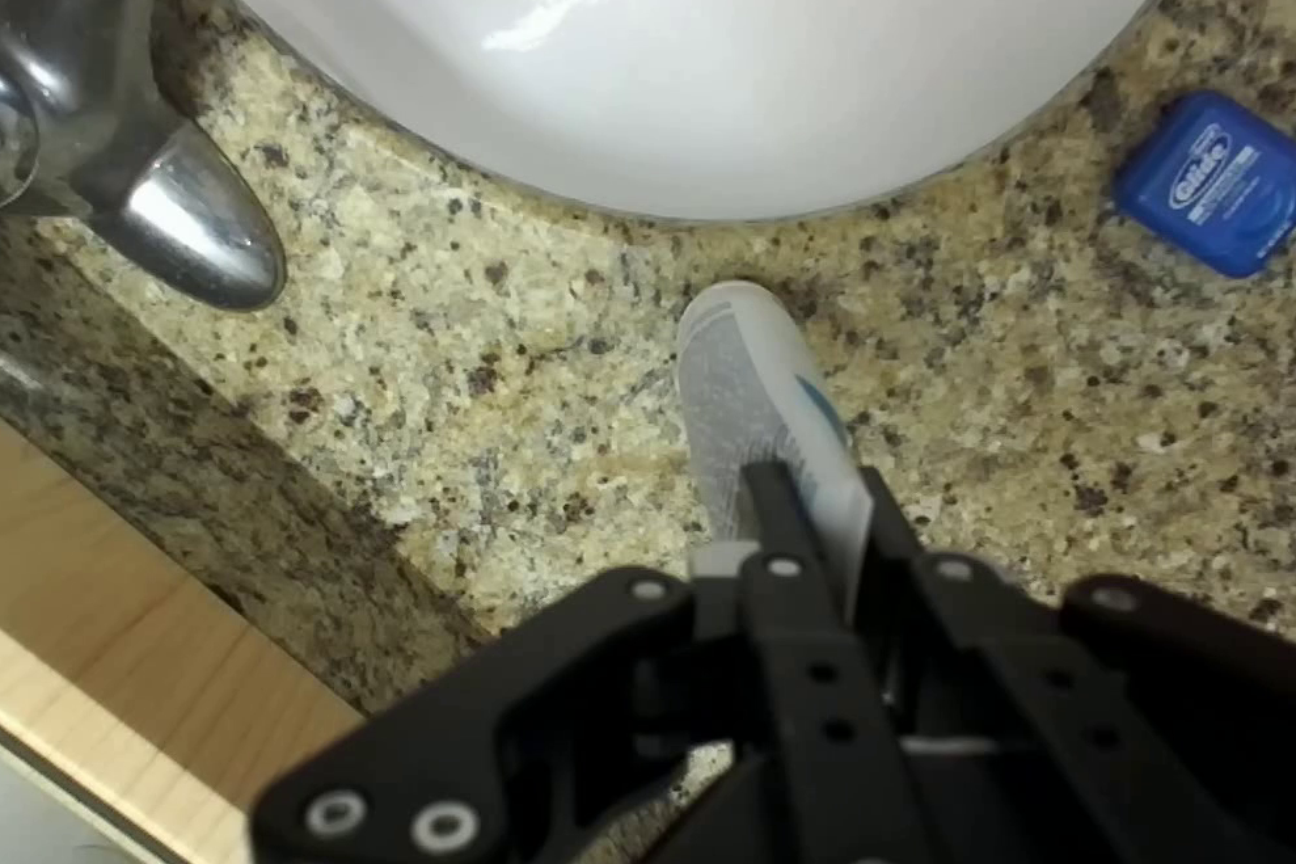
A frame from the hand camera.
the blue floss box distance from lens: 28.4 cm
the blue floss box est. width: 5.0 cm
